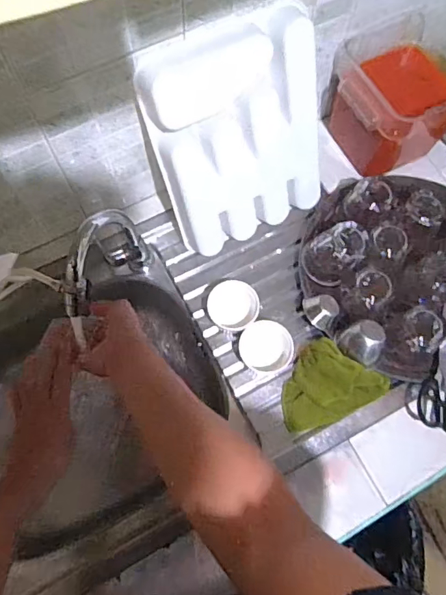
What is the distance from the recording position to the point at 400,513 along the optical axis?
1.183m

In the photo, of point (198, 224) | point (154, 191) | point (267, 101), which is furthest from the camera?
point (154, 191)

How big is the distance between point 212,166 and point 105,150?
0.151 m

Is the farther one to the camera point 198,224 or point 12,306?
point 12,306

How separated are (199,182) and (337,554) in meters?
0.484

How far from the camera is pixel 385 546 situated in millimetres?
1160

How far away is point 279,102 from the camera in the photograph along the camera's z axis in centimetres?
63.6

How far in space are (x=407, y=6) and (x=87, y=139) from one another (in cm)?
52.7

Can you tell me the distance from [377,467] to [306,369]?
0.538 ft

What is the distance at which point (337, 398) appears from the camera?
700 millimetres

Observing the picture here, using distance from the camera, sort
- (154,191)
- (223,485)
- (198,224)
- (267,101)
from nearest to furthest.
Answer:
(223,485) < (267,101) < (198,224) < (154,191)

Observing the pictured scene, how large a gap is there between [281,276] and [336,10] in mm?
405

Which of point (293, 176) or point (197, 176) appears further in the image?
point (293, 176)

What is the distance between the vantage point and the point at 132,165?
2.357 feet

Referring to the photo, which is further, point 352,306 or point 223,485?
point 352,306

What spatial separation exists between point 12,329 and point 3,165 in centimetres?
32.4

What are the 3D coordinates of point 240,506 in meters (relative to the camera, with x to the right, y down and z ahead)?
(0.014, 0.186, 0.436)

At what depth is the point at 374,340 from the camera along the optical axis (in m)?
0.683

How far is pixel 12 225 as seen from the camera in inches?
27.41

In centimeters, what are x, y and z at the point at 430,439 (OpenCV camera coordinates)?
(28.4, 19.3, 67.3)

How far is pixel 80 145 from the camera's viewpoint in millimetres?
623

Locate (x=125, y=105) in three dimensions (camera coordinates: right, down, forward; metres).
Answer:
(-0.126, -0.247, 0.596)

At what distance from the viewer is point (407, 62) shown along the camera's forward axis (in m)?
0.766
